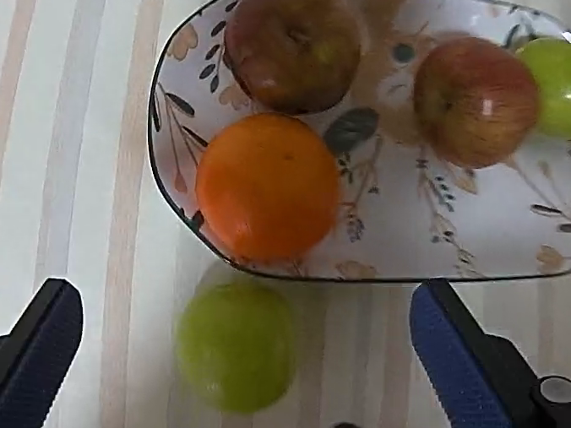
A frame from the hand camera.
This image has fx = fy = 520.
Input: Do you know how wide the orange is?
Output: I'd put it at 6.2 centimetres.
Input: Find the depth of the brownish apple at (293, 45).
Output: 22.1 centimetres.
Input: Report the point-to-point distance between the red apple at (475, 101) and the green apple at (570, 89).
Output: About 7.1 centimetres, straight-line.
Input: Give me the depth of the floral oval plate.
Output: Around 25.5 centimetres.
